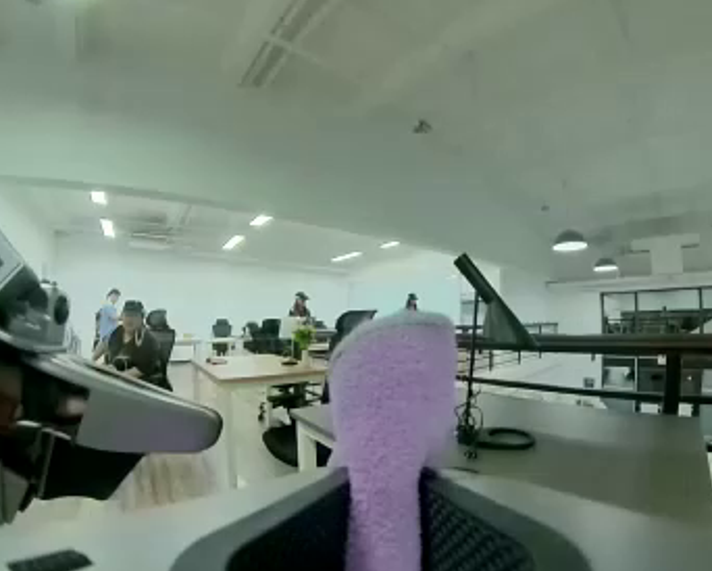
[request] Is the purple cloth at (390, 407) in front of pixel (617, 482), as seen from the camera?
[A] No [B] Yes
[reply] [B]
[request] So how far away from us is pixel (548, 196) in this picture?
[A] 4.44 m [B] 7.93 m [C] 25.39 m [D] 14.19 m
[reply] [A]
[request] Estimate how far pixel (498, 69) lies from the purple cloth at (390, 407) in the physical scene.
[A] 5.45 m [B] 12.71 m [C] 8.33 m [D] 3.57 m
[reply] [D]
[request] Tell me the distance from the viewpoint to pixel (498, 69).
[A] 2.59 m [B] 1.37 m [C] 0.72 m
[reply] [A]
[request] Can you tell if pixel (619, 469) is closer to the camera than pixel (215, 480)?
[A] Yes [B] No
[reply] [A]
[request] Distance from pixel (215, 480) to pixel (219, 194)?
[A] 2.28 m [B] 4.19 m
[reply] [A]
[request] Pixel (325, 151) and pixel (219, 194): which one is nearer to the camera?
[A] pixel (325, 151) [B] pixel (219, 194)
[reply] [B]
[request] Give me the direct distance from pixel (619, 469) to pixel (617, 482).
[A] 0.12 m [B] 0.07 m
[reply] [B]
